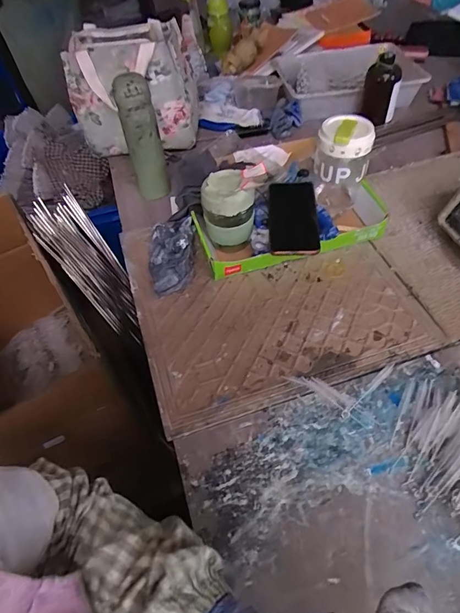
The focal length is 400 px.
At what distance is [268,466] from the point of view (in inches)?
18.00

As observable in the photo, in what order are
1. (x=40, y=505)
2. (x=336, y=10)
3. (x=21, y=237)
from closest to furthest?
(x=40, y=505) → (x=21, y=237) → (x=336, y=10)

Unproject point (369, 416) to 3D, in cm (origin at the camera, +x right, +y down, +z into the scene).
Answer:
(16.9, 13.3, 48.3)

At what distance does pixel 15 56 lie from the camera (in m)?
1.27

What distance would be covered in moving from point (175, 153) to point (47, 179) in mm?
370

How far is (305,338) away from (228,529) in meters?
0.26

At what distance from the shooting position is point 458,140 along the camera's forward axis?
83.6 centimetres

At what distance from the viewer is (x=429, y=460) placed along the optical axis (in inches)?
17.37

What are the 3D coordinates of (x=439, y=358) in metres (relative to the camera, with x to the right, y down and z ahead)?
(0.277, 0.069, 0.525)

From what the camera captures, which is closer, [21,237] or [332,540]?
[332,540]

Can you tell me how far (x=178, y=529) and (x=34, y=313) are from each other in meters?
0.88

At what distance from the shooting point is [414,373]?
0.51 meters

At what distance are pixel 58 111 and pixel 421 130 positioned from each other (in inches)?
39.57

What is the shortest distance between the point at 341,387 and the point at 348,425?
50 mm

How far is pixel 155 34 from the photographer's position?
2.504ft

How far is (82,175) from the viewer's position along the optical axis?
1107mm

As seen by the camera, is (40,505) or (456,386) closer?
(40,505)

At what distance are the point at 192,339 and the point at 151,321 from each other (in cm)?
7.5

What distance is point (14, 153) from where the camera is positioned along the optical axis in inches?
44.37

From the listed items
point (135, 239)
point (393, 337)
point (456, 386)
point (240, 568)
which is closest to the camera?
point (240, 568)

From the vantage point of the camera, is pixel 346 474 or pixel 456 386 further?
pixel 456 386

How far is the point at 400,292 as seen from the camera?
0.60 m

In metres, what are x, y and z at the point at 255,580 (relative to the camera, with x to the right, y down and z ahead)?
(0.025, 0.268, 0.390)
